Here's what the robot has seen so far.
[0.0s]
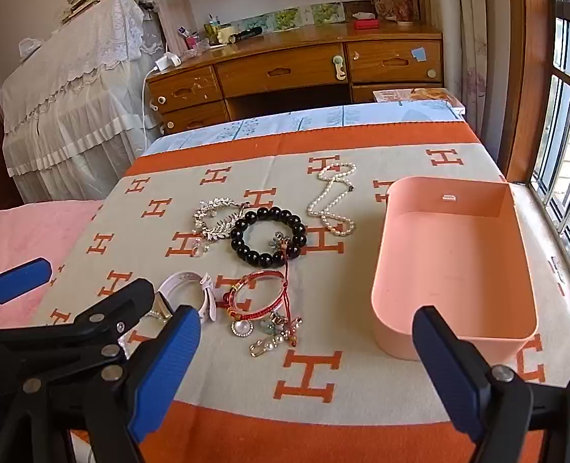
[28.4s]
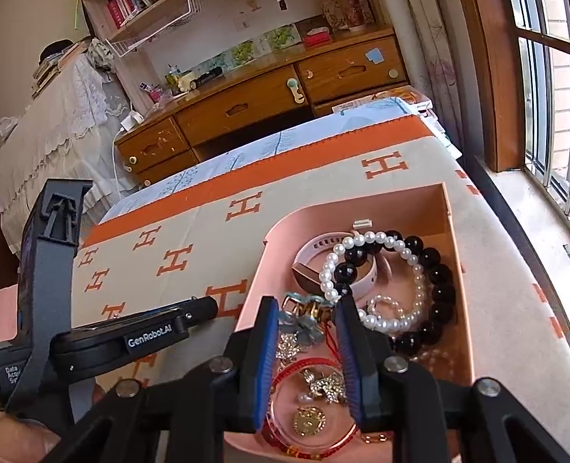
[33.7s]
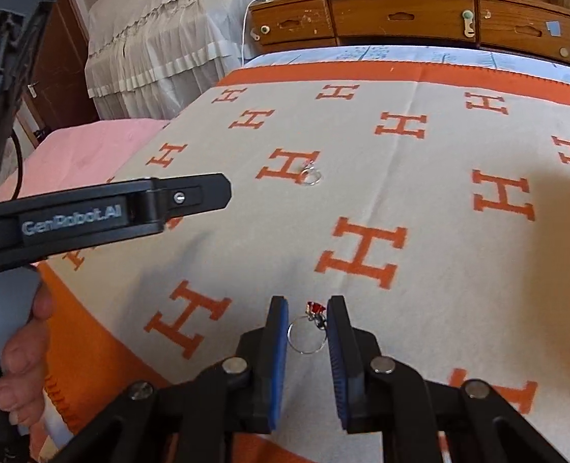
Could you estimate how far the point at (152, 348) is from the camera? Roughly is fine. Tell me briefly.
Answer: Maybe 174 millimeters.
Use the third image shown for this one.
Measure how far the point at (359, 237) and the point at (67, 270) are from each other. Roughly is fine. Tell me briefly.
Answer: That's roughly 275 millimeters.
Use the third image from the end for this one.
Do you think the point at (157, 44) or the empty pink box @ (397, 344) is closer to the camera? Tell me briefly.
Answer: The empty pink box @ (397, 344), I think.
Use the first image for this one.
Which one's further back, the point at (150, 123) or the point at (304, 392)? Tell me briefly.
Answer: I'd go with the point at (150, 123).
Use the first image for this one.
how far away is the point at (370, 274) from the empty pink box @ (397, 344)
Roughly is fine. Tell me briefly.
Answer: 92 millimeters
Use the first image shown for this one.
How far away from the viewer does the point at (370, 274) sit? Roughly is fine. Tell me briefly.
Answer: Roughly 285 millimeters.
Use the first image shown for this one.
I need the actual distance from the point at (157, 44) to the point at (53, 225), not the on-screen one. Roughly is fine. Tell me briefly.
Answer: Approximately 991 millimeters.
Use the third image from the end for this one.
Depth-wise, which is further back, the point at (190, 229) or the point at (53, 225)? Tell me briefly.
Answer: It would be the point at (53, 225).
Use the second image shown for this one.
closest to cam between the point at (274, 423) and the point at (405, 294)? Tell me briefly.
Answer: The closer one is the point at (274, 423).
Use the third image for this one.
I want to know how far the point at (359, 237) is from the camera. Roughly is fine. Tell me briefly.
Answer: 189 millimeters from the camera.
